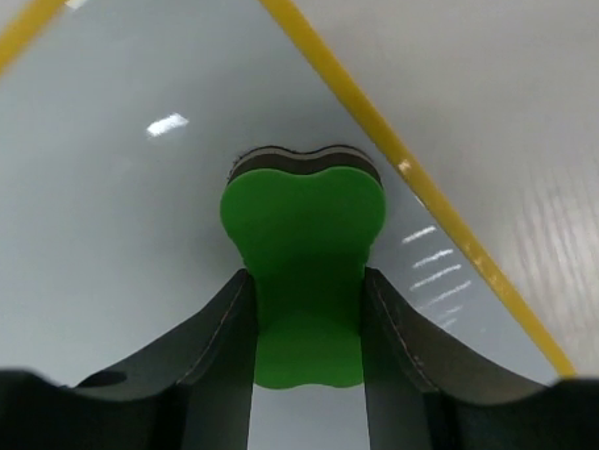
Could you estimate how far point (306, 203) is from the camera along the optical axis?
0.421 feet

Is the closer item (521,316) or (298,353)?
(298,353)

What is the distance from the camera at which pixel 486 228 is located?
0.221 metres

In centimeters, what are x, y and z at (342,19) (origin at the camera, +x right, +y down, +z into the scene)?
(2.1, -9.8, 24.2)

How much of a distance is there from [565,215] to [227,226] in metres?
0.152

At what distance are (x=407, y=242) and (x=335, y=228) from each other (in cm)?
10.7

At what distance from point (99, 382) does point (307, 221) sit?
0.068m

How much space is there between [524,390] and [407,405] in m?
0.017

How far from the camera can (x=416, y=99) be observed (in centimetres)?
23.1

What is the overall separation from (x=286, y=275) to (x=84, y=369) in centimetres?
8.7

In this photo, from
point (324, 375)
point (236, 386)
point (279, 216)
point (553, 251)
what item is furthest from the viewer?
point (553, 251)

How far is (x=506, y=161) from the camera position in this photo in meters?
0.218

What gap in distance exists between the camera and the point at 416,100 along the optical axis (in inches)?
9.09

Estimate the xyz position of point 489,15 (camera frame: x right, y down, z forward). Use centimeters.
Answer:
(8.3, -9.2, 22.1)

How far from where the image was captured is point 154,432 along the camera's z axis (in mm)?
55

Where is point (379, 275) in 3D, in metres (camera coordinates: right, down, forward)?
(0.021, 0.014, 0.137)

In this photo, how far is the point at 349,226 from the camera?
0.131 meters

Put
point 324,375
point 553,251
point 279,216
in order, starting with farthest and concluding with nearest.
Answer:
point 553,251 > point 324,375 > point 279,216

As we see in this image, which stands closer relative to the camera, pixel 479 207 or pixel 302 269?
pixel 302 269

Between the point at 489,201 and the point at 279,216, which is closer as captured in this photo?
the point at 279,216

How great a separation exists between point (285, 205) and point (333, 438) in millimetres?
153

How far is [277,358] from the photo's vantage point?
15.1 centimetres

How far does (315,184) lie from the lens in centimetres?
12.6
